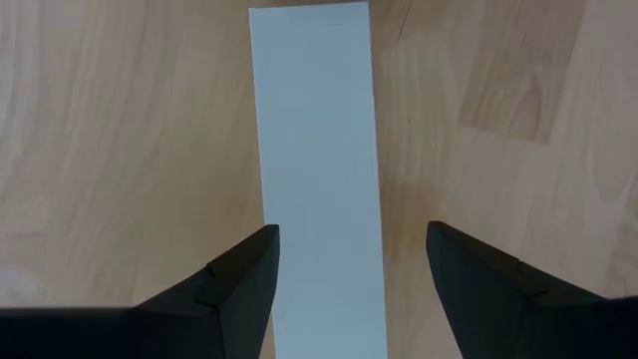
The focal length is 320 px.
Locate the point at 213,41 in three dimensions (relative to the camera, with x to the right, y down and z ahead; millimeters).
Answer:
(-48, -63, 142)

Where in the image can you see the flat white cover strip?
(319, 150)

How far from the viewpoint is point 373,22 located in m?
0.14

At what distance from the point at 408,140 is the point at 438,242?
0.06 m

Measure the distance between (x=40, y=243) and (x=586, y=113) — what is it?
0.850ft

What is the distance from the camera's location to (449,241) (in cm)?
8.9

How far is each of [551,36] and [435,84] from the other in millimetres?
57

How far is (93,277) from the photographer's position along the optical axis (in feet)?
0.49

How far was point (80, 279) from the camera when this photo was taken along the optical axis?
5.86 inches

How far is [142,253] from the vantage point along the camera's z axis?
14.8cm

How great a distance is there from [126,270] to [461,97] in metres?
0.17

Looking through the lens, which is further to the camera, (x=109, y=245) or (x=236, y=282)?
(x=109, y=245)

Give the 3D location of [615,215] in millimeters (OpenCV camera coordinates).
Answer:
(138, 15, 150)

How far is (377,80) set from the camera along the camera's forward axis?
144 millimetres

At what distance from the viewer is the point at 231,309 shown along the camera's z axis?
65 mm

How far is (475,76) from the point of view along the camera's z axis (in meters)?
0.14

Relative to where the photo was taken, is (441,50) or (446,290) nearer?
(446,290)

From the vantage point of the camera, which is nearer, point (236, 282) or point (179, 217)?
point (236, 282)
